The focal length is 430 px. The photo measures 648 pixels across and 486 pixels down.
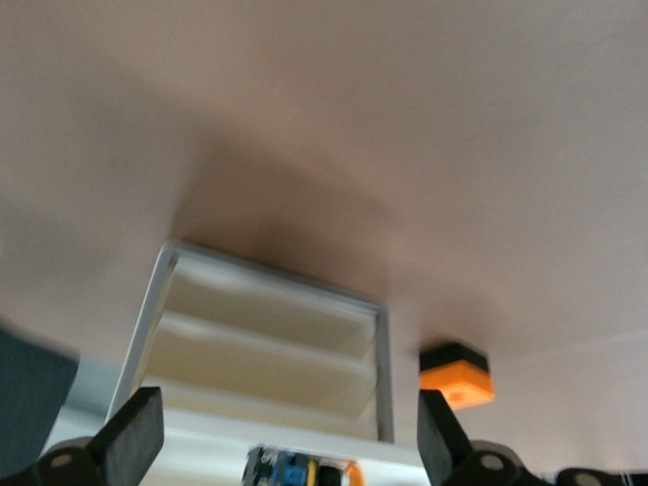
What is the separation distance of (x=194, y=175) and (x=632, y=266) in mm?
451

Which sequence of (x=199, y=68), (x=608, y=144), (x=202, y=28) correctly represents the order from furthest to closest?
(x=608, y=144) > (x=199, y=68) > (x=202, y=28)

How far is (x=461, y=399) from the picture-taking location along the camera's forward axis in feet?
2.034

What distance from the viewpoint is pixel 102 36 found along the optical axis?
0.972 feet

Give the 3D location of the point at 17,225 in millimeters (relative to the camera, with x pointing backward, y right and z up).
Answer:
(-476, -345, 19)

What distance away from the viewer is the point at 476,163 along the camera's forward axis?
359 millimetres

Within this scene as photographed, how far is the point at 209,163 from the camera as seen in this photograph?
15.01 inches

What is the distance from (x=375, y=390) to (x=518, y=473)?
0.412 m

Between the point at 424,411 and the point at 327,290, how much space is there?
394mm

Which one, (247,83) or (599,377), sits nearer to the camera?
(247,83)

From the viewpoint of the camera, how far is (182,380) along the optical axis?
1.414ft

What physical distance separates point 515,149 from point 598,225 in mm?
133

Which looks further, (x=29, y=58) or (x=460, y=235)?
(x=460, y=235)

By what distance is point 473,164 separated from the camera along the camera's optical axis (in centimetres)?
36.0

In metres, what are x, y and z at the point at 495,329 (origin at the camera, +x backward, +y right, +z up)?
(-0.577, 0.229, -0.116)

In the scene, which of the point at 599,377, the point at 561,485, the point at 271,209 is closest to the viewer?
the point at 561,485

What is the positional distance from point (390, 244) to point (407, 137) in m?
0.137

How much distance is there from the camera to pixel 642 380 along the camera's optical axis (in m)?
0.663

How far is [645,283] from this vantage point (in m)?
0.470

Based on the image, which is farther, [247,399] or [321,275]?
[321,275]

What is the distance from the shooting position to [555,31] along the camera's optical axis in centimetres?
27.2

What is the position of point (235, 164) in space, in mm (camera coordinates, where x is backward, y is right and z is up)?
(-380, -78, 69)

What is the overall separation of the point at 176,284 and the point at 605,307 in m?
0.498
